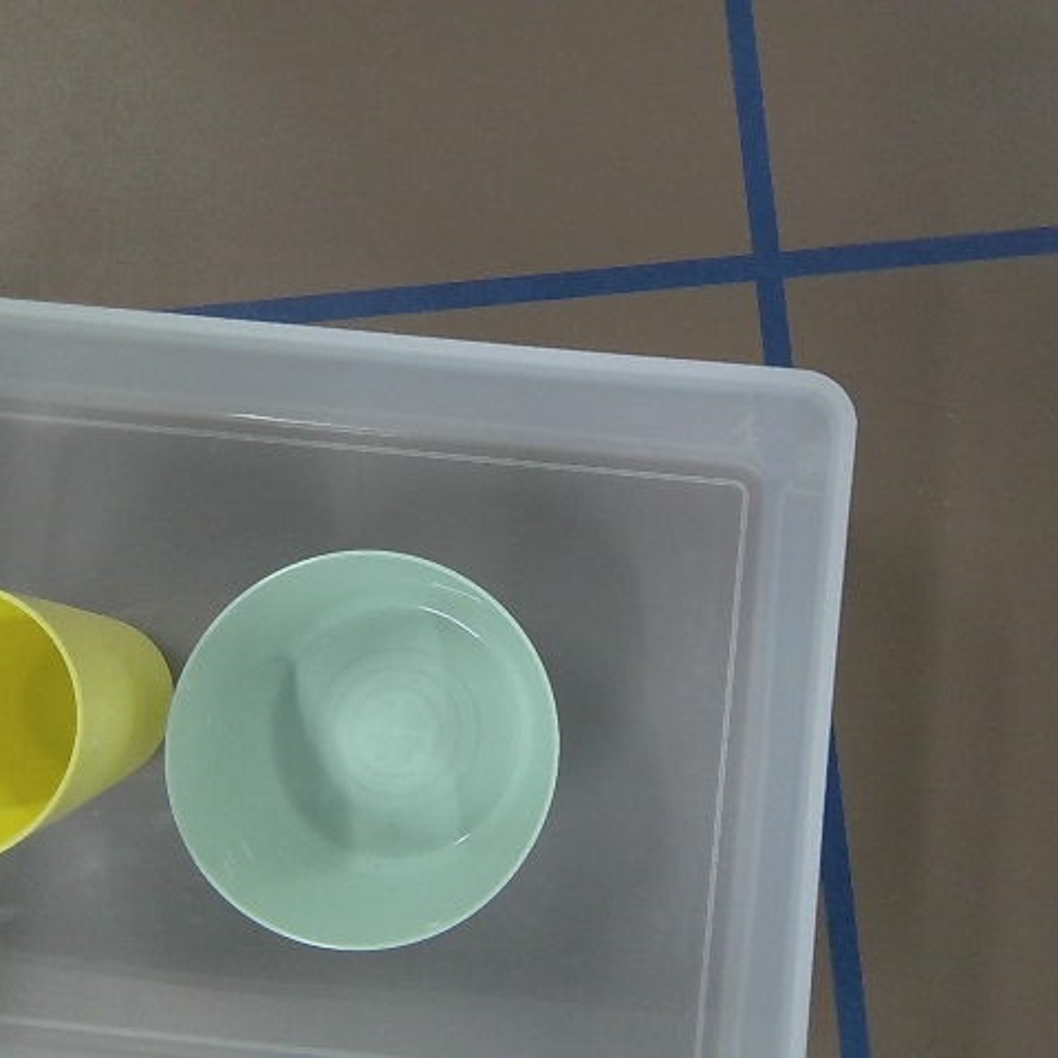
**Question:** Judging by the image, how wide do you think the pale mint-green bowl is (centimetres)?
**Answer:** Something like 12.0 cm.

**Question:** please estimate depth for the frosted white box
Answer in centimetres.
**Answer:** It's about 27.3 cm away.

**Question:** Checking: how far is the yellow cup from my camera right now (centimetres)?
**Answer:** About 34.2 cm.

